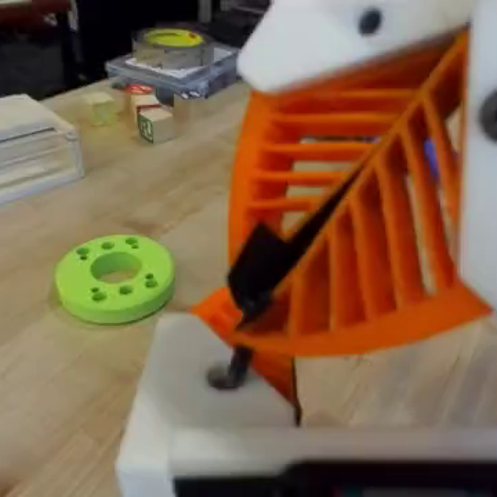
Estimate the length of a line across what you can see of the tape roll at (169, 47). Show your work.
Physical size ≈ 10.7 cm
Edges: (134, 48), (211, 48)
Size in the image = 211 − 134 = 77 px
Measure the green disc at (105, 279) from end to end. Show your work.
Physical size ≈ 8.5 cm
Edges: (55, 279), (173, 279)
Size in the image = 173 − 55 = 118 px
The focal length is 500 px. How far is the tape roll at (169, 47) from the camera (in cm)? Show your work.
Depth = focal length × physical size ÷ size in the image = 500 × 10.7 ÷ 77 = 69.5 cm
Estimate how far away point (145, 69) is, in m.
0.686
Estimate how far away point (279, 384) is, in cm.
15.9
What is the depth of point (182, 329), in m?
0.137
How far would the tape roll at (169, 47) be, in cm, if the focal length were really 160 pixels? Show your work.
Depth = focal length × physical size ÷ size in the image = 160 × 10.7 ÷ 77 = 22.2 cm
